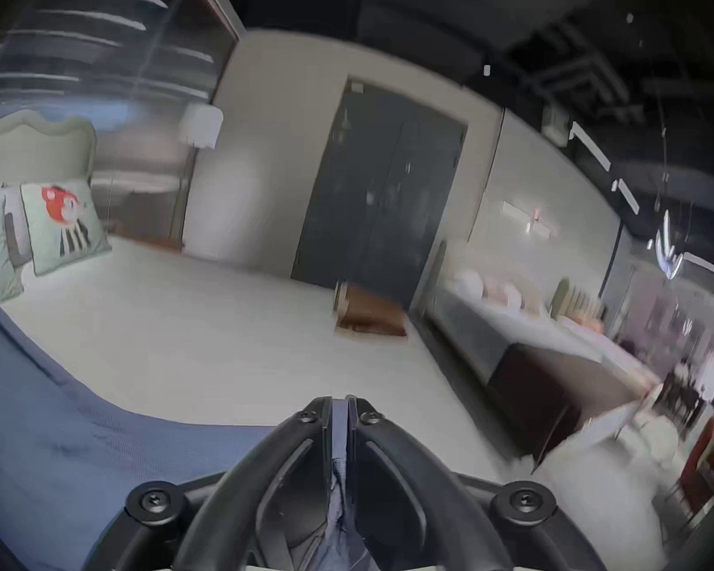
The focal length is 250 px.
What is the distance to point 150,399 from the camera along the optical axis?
0.325 metres

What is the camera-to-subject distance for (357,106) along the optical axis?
2240 millimetres

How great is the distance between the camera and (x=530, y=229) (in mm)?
2867

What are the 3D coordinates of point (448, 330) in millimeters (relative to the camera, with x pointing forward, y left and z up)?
(2276, -879, -422)

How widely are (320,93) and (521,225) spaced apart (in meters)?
2.917

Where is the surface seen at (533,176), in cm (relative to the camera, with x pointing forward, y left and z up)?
(263.5, -236.3, 146.9)

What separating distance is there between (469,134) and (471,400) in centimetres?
277.7

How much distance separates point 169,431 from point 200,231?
2.714 meters

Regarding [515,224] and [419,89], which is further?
[515,224]

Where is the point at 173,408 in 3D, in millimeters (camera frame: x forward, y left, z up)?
(337, 331, -220)

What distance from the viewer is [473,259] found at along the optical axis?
270.5cm

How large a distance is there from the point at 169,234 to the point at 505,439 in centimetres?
332.1

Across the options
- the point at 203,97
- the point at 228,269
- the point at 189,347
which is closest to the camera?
the point at 189,347

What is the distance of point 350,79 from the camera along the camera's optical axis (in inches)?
83.37

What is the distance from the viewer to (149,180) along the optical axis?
153.3cm

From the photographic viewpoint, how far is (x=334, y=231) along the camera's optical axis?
2664 mm

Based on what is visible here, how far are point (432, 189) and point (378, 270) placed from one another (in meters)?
1.113

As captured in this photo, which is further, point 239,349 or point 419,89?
point 419,89

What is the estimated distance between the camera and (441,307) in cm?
255.0

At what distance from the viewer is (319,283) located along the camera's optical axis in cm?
283.8

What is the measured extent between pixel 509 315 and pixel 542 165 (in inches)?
90.20

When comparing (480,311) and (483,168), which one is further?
(483,168)

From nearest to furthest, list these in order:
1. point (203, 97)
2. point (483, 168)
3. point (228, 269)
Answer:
point (228, 269) → point (203, 97) → point (483, 168)
